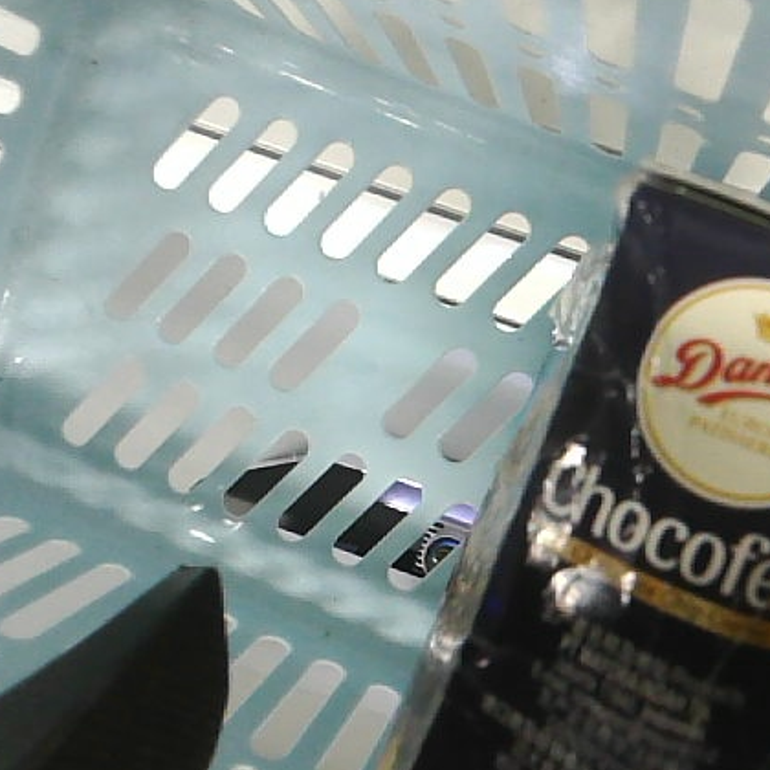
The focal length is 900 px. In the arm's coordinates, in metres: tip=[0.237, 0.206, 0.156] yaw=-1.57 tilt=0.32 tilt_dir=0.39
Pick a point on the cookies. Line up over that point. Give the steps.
Cookies: pixel (706, 539)
Going straight down, the gripper lands at: (507, 630)
Error right in the picture ≈ 0.023 m
Error up in the picture ≈ 0.018 m
Picture right, in the arm's axes = (cos(yaw), sin(yaw)) = (cos(-1.57), sin(-1.57)) = (0.001, -1.000)
Picture up, in the arm's axes = (-sin(yaw), cos(yaw)) = (1.000, 0.001)
Move = error right × picture right + error up × picture up = 0.023 × (0.001, -1.000) + 0.018 × (1.000, 0.001) = (0.018, -0.023) m
Target = tip + move = (0.237, 0.206) + (0.018, -0.023) = (0.255, 0.183) m
Length of the move = √(0.018² + (-0.023)²) = 0.029 m
Lined up before the move (within 0.02 m)? 0.029 ≥ 0.02, so no
